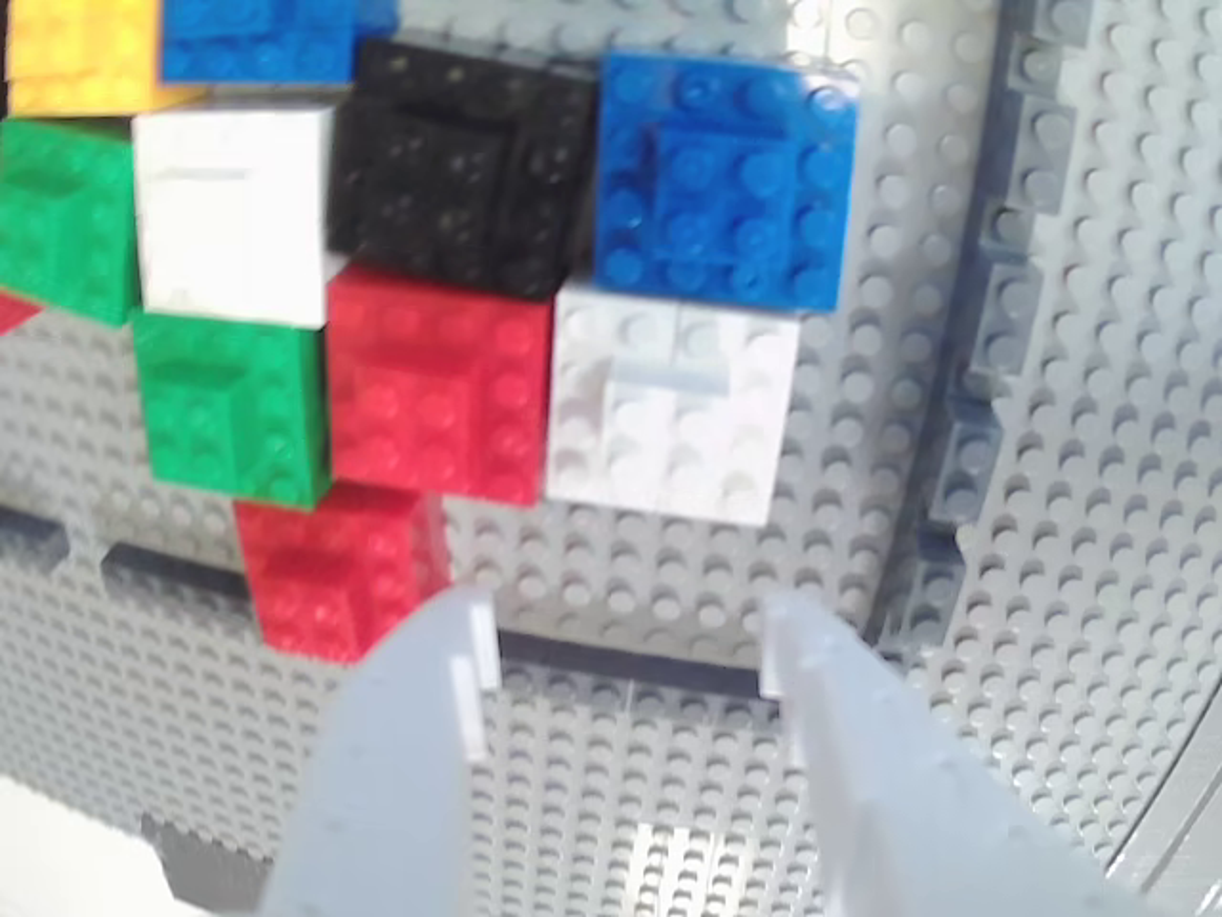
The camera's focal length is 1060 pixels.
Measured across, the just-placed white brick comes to 3 cm.
